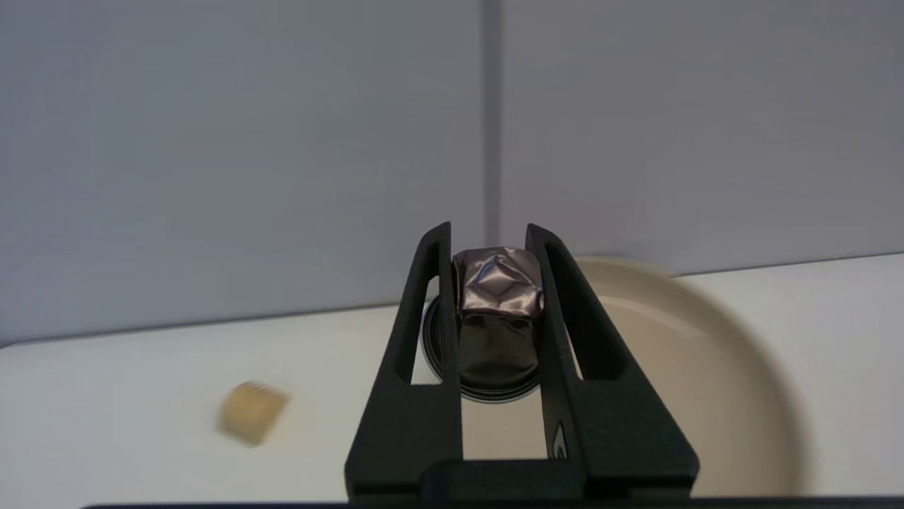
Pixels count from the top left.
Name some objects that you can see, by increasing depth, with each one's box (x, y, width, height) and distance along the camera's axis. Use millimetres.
- yellow cube: [220, 381, 69, 64]; 301 mm
- beige round plate: [578, 259, 226, 237]; 309 mm

